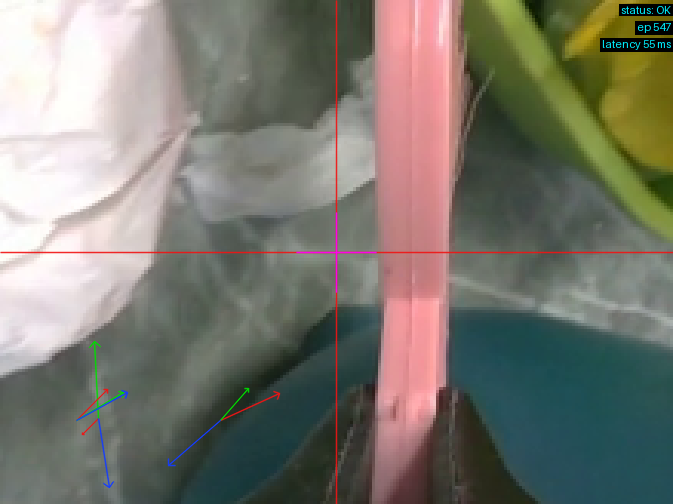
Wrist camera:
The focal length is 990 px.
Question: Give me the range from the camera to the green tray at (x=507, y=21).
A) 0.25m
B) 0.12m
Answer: A)

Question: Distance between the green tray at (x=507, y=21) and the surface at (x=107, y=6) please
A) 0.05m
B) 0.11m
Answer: B)

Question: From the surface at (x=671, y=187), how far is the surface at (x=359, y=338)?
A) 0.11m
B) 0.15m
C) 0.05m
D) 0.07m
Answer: A)

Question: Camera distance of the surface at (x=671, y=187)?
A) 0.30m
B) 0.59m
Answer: A)

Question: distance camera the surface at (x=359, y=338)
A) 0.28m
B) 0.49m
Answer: A)

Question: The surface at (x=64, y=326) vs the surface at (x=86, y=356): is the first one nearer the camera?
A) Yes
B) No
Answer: A)

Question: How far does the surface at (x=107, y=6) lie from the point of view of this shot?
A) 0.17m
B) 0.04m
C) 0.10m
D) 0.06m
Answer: A)

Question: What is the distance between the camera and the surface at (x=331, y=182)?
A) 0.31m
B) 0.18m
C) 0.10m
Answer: A)

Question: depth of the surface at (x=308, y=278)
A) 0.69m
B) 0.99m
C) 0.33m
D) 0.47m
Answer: C)

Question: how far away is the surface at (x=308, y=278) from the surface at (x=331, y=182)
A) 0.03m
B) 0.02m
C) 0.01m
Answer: A)

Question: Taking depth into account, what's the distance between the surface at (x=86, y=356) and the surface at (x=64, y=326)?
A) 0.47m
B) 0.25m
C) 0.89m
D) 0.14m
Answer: D)

